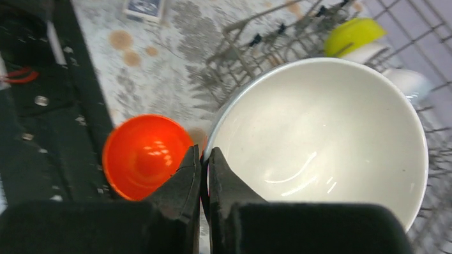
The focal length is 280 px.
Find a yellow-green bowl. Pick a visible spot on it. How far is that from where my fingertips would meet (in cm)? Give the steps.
Where the fingertips would meet: at (205, 152), depth ≈ 14.9 cm
Yellow-green bowl: at (359, 32), depth ≈ 47.9 cm
Forward = object depth − fingertip depth = 47.9 − 14.9 = 33.0 cm
Right of the fingertips ≈ 26.7 cm
Down from the fingertips ≈ -17.0 cm
Straight-line distance = √(forward² + right² + down²) = √(33.0² + 26.7² + (-17.0)²) = 45.7 cm
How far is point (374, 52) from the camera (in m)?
0.475
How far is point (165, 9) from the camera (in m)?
0.527
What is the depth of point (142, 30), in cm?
49.5
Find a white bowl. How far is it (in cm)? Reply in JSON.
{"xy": [318, 134], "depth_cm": 17.4}
